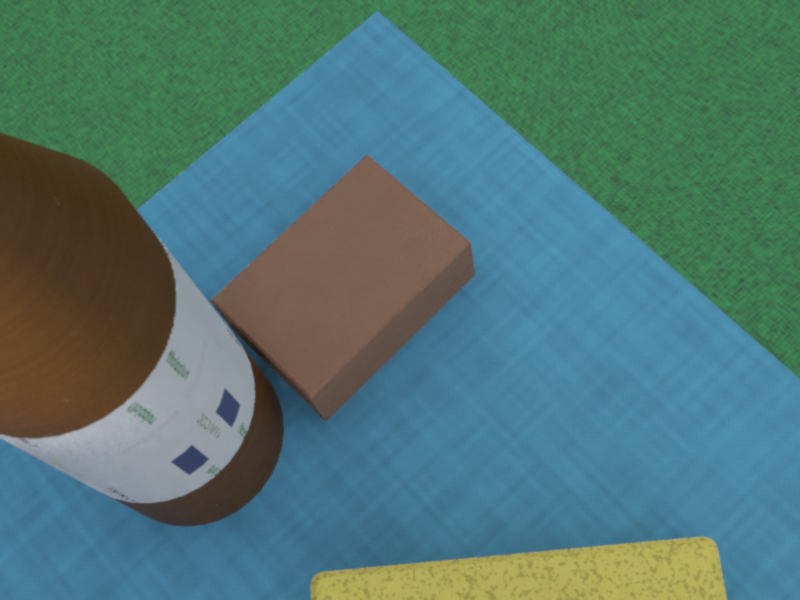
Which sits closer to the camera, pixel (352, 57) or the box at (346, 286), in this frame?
The box at (346, 286).

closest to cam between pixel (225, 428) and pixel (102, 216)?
Pixel (102, 216).

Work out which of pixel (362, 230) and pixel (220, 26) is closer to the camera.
Pixel (362, 230).

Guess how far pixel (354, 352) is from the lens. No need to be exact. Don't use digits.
Thirty-four centimetres.

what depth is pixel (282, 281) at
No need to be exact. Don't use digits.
Thirty-five centimetres.

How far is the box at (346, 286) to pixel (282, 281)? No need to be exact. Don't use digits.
Two centimetres.

